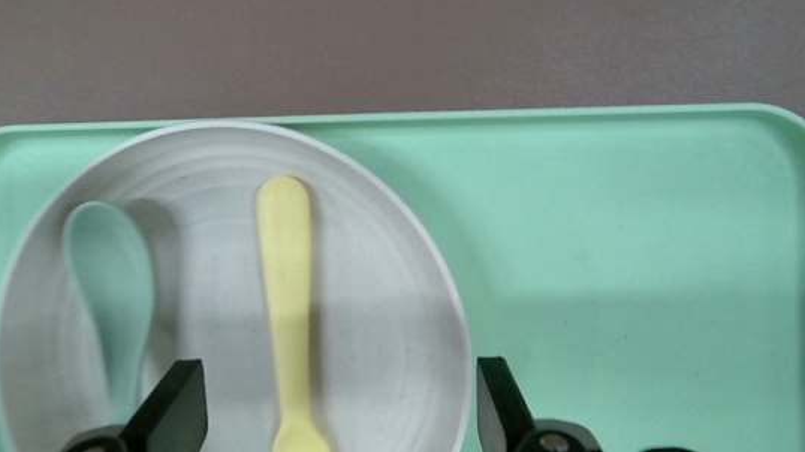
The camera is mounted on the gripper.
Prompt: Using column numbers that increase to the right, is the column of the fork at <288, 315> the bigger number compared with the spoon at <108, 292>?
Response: yes

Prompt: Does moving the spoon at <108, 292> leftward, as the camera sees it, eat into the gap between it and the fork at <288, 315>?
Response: no

